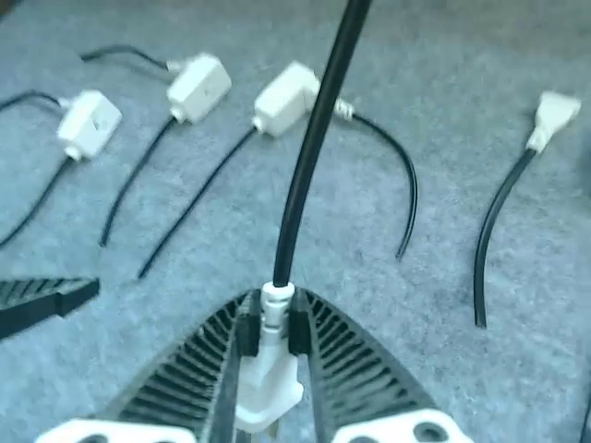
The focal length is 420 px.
From end to end, how long is the white plug located at 90,120? Answer in centimetres. Leave out the unit.
5.4
Find the distance between the white plug located at 90,120 and the camera. Answer in centimetres. Leave out the unit.
33.2
